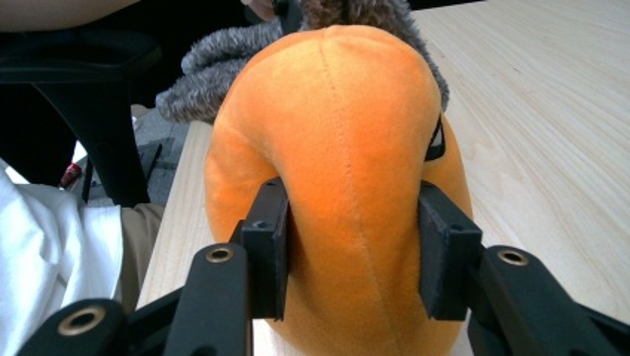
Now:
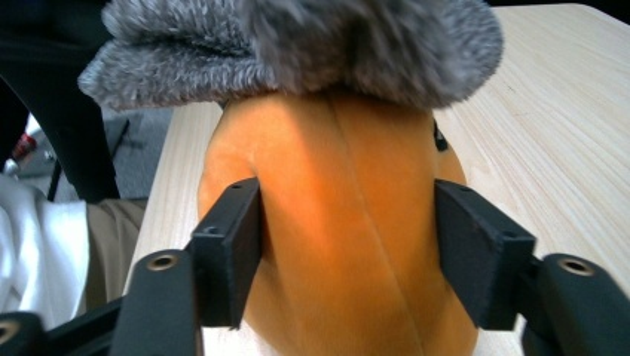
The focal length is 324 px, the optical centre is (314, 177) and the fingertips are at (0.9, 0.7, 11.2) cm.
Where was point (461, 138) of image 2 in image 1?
[464, 119]
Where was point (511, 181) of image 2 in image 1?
[516, 153]
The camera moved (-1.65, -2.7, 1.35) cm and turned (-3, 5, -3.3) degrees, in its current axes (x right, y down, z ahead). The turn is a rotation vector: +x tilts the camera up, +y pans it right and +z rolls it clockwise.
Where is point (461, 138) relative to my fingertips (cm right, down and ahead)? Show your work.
Same point in image 1: (464, 119)
Lens distortion: small
Corrected for the turn = (464, 119) rotated by (3, -5, 3.3) degrees = (436, 111)
Shift in y = 111 - 138 = -27 px
Pixels from centre = 111 - 177 = -66 px
Depth = (focal length * move down - pixels from centre * move ahead) / shift = (324 * (-2.7) - (-66) * 1.35) / (-27) = (-874.8 - (-89.1)) / (-27) = -785.7 / (-27) = 29.1 cm
Right of the camera = (x - centre x) * depth / focal length = (461 - 314) * 29.1 / 324 = 13.2 cm
Down from the camera = (y - centre y) * depth / focal length = (138 - 177) * 29.1 / 324 = -3.5 cm
From the fingertips = (right, down, depth) - fingertips = (13.2, -3.5, 29.1) - (0.9, 0.7, 11.2) = (12.3, -4.2, 17.9) cm
Between the fingers? no
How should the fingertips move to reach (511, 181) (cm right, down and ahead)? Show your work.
Same point in image 1: (516, 153)
Lens distortion: small
Corrected for the turn = (516, 153) rotated by (3, -5, 3.3) degrees = (481, 148)
Shift in y = 148 - 181 = -33 px
Pixels from centre = 148 - 177 = -29 px
Depth = (focal length * move down - pixels from centre * move ahead) / shift = (324 * (-2.7) - (-29) * 1.35) / (-33) = (-874.8 - (-39.15)) / (-33) = -835.65 / (-33) = 25.3 cm
Right of the camera = (x - centre x) * depth / focal length = (511 - 314) * 25.3 / 324 = 15.4 cm
Down from the camera = (y - centre y) * depth / focal length = (181 - 177) * 25.3 / 324 = 0.3 cm
From the fingertips = (right, down, depth) - fingertips = (15.4, 0.3, 25.3) - (0.9, 0.7, 11.2) = (14.5, -0.4, 14.1) cm
Between the fingers? no
